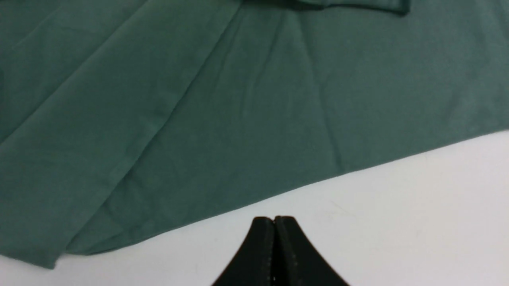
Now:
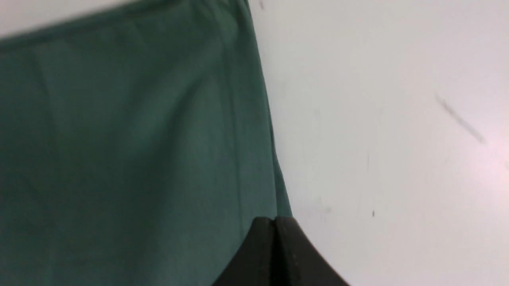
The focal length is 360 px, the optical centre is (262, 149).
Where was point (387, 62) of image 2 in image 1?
out of view
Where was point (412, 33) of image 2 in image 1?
out of view
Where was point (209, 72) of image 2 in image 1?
out of view
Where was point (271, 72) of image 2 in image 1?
out of view
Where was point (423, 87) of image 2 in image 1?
out of view
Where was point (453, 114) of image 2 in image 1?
out of view
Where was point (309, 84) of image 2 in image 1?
out of view
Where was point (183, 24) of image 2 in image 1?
out of view
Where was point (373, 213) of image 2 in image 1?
out of view
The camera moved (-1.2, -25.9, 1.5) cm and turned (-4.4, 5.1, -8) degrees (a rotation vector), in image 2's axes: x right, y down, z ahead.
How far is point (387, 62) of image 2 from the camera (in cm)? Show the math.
Match in image 1: out of view, so can't triangulate
Depth by eye ≈ 21.1 cm
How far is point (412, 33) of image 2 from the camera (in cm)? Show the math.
Match in image 1: out of view, so can't triangulate
Depth by eye ≈ 20.8 cm
